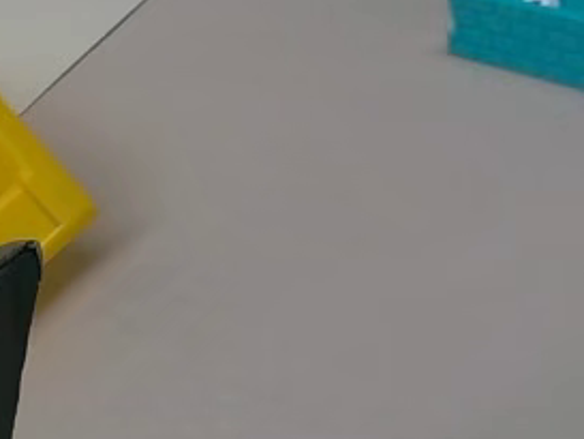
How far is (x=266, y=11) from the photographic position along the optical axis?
407 mm

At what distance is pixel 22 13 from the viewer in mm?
441

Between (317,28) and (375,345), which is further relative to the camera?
(317,28)

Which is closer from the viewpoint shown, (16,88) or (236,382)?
(236,382)

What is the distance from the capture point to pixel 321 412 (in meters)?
0.258

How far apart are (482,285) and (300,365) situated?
65 millimetres

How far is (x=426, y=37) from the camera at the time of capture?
14.75 inches

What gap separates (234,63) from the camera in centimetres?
38.2

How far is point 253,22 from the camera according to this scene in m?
0.403

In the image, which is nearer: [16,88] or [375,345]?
[375,345]

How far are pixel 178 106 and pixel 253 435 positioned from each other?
0.165 m

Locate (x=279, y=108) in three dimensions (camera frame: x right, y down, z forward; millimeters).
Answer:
(-5, -47, 356)

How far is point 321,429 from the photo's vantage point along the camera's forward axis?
0.834 feet

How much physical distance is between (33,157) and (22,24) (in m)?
0.186

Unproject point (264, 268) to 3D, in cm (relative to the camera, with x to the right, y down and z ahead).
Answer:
(-1.0, 1.8, 29.8)

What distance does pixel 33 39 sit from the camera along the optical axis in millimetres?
422

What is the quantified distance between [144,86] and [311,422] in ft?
0.620

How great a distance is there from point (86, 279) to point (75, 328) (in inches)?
0.86

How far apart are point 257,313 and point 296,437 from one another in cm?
4.8

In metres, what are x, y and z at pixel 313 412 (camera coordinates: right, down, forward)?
(0.007, 0.059, 0.259)

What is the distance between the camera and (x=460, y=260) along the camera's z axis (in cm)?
28.9
